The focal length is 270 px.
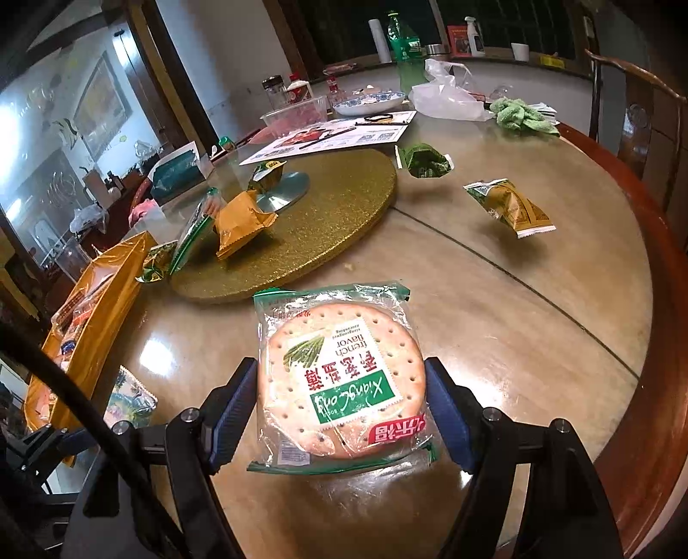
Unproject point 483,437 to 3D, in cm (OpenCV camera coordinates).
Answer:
(4.3, 4.4, 6.3)

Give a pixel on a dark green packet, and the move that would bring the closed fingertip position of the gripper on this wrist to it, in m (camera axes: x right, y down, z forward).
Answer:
(424,161), offset (0.080, -0.163, 0.099)

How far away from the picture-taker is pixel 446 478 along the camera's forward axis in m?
0.103

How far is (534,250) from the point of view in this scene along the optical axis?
174 millimetres

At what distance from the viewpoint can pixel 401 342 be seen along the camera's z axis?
0.111 m

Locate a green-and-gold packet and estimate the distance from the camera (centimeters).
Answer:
(510,207), 15.6 centimeters

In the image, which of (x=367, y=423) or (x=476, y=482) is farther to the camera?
(x=367, y=423)

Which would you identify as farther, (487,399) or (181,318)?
(181,318)

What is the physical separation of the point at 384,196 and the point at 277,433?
0.748 feet

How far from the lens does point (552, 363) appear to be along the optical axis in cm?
11.9

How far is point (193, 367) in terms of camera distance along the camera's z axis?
0.200 meters

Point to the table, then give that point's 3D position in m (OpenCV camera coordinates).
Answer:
(538, 336), at (0.126, 0.029, 0.133)

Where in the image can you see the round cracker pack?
(340,379)

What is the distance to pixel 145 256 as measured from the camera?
0.267 metres

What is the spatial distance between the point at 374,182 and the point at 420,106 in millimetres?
305

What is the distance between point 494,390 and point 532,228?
114 millimetres

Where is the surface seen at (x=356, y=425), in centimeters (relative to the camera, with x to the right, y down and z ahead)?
(0.6, 5.1, 9.0)

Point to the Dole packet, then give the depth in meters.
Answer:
(129, 398), 0.129 meters

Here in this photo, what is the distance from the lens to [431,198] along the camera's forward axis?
255mm

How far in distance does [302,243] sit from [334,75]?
5.029 feet

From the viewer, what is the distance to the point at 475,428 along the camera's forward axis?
0.216 ft

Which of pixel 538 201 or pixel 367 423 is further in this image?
pixel 538 201
